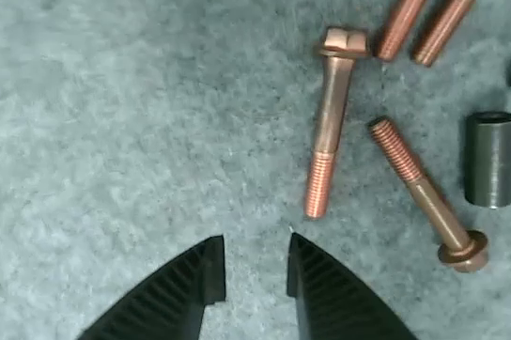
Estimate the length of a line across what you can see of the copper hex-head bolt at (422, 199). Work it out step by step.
Actual span ≈ 6.9 cm
Endpoints: (373, 138), (479, 268)
Span in the image = √((479 - 373)² + (268 - 138)²) = 168 px
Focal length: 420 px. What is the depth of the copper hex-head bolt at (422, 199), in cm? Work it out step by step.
Depth = focal length × actual span / span in the image = 420 × 6.9 / 168 = 17.2 cm
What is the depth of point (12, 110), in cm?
17.0
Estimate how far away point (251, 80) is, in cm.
16.5
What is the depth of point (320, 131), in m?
0.161
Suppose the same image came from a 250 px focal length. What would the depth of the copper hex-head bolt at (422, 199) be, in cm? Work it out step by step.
Depth = focal length × actual span / span in the image = 250 × 6.9 / 168 = 10.3 cm
